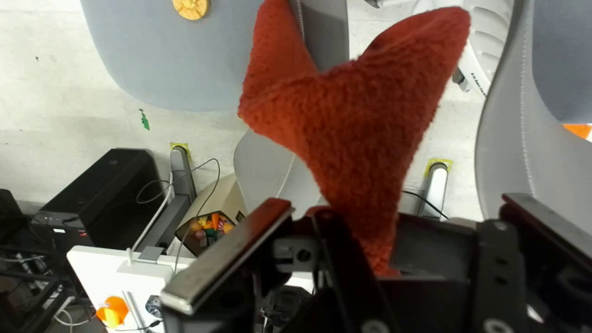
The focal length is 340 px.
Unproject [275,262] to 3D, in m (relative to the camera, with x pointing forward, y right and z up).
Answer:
(0.119, -0.007, -0.034)

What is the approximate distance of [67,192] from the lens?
4.127 ft

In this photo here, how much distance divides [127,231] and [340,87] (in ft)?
4.683

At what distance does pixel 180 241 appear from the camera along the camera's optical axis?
1.402 meters

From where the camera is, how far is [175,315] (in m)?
0.080

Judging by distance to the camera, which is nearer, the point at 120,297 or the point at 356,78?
the point at 356,78

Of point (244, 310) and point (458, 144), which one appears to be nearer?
point (244, 310)

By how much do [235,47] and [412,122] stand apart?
66.7cm

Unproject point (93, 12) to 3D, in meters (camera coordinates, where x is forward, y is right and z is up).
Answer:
(0.751, -0.446, 0.340)

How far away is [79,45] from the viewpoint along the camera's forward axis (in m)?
1.301

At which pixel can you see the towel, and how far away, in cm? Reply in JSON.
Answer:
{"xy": [355, 125], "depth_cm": 13.6}

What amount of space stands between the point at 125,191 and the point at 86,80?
484 mm

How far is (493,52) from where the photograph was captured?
0.491 metres

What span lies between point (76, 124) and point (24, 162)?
43.4 cm

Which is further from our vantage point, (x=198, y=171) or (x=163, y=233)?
(x=198, y=171)

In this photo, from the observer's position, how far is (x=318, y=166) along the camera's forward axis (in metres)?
0.143

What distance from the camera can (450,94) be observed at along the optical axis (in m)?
1.174

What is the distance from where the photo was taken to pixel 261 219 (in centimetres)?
12.1
